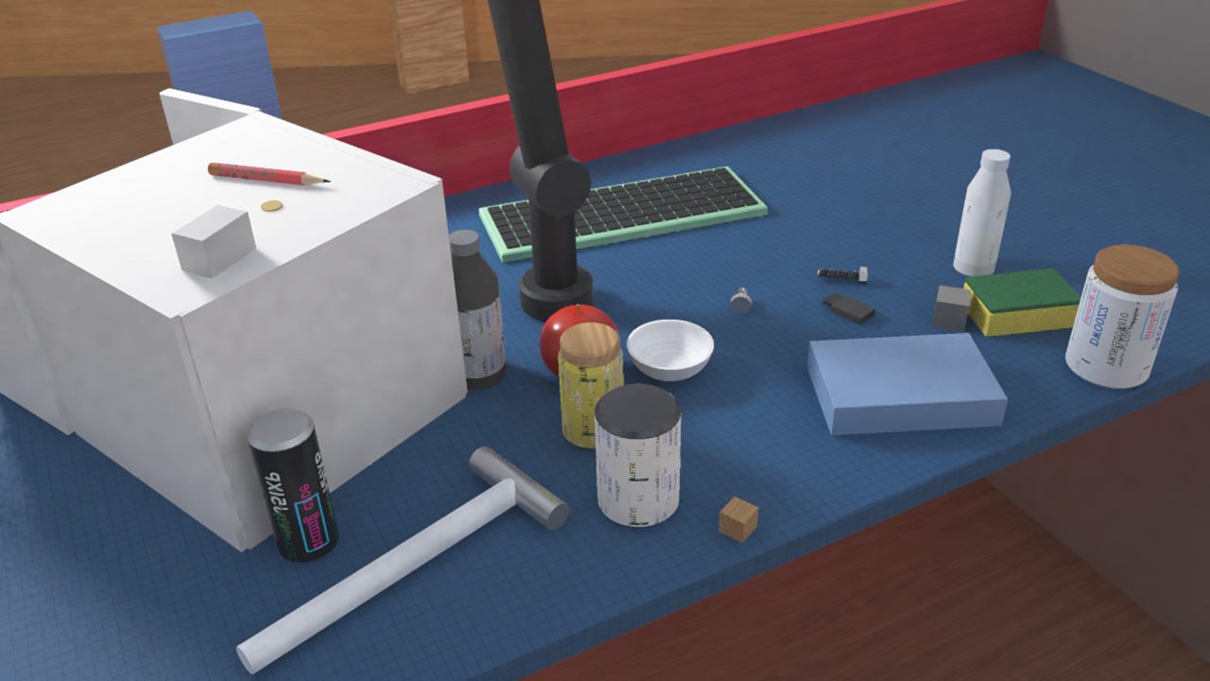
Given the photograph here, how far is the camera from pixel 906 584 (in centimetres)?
212.0

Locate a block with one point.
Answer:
[738, 519]

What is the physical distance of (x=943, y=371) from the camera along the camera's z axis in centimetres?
108.0

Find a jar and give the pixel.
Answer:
(587, 376)

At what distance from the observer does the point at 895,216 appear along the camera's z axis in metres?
1.417

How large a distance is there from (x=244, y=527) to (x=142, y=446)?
0.439 feet

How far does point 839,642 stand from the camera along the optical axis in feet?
6.591

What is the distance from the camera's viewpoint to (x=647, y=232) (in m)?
1.380

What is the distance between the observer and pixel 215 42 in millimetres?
2369

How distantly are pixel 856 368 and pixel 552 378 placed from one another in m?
0.314

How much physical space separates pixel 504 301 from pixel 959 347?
511mm

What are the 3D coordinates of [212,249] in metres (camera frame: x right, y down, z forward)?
(-0.306, -0.071, 0.844)

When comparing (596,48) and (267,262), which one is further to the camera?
(596,48)

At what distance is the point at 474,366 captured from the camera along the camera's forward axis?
1.113 metres

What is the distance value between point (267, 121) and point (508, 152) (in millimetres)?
455

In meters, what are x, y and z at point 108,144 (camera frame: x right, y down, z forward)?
(-1.802, -0.711, 3.925)

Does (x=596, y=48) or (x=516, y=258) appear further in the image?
(x=596, y=48)

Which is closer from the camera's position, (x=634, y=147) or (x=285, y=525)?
(x=285, y=525)

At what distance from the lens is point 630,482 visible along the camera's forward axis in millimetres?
925
